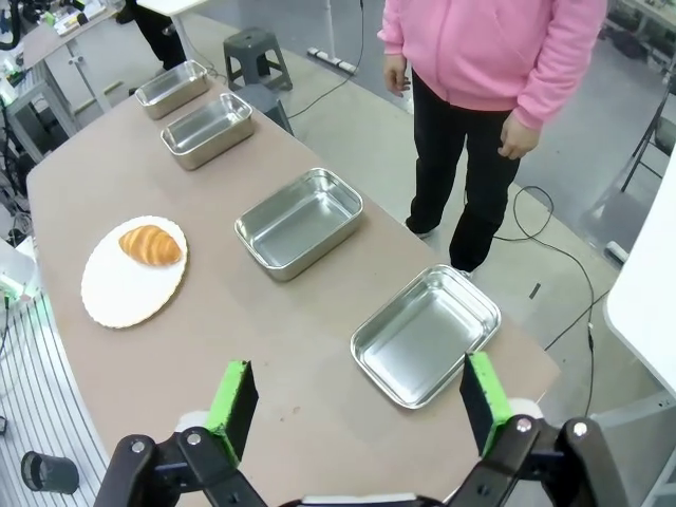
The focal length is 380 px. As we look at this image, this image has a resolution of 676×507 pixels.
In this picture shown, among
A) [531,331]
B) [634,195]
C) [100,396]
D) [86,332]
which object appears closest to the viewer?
[100,396]

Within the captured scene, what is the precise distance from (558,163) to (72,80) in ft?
13.101

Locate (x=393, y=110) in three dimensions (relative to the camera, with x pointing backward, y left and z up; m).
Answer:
(-2.163, -0.331, 0.910)

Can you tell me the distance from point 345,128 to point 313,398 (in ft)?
6.195

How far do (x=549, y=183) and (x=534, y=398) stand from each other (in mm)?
1668

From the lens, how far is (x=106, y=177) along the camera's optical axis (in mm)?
748

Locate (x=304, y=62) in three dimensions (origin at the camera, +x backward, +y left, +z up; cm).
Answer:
(-254.6, 25.0, 146.4)

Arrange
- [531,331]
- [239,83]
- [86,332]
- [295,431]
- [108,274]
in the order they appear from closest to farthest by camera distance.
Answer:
[295,431]
[86,332]
[108,274]
[531,331]
[239,83]

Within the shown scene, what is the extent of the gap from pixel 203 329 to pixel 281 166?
340 mm

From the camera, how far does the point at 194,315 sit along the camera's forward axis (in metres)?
0.561

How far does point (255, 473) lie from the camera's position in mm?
437

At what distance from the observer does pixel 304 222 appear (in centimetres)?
63.3

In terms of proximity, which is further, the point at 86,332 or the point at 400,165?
the point at 400,165

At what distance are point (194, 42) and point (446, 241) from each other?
291.4 centimetres

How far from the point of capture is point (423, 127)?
1.113 m

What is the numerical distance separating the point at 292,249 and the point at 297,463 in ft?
1.064

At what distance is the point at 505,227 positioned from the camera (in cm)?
165.0

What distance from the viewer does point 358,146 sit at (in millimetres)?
2027

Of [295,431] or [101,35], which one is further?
[101,35]

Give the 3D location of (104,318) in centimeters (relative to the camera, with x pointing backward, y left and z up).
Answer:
(-55.3, 39.4, -9.6)

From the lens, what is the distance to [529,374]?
0.473m

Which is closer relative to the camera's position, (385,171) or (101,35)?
(385,171)

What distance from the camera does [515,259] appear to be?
1.565 meters
